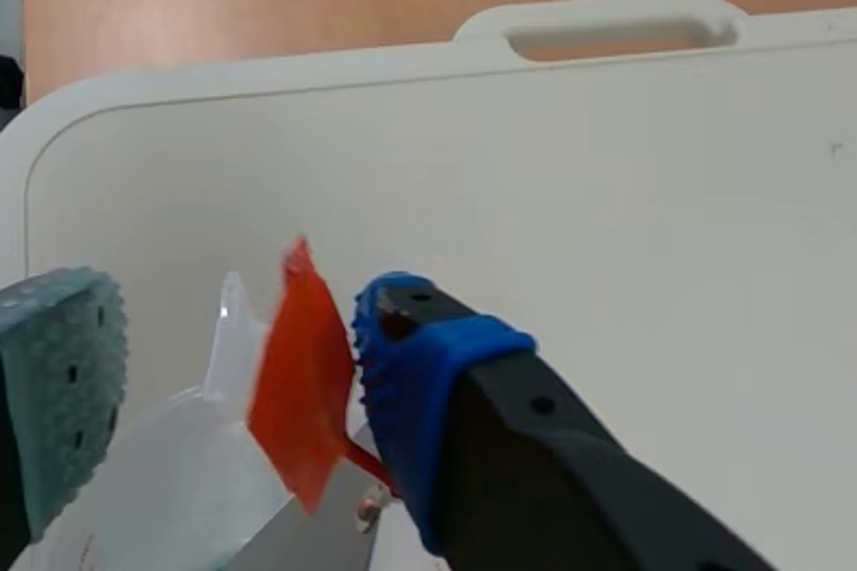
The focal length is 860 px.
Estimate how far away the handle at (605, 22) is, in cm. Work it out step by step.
True span: about 12.4 cm
Edge pixels: (462, 28), (746, 18)
Span in pixels = sqrt((746 - 462)^2 + (28 - 18)^2) = 284 px
Depth = focal length * true span / span in pixels = 860 * 12.4 / 284 = 37.5 cm
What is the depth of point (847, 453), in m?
0.285
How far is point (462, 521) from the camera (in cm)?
8.6
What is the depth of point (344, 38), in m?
0.639
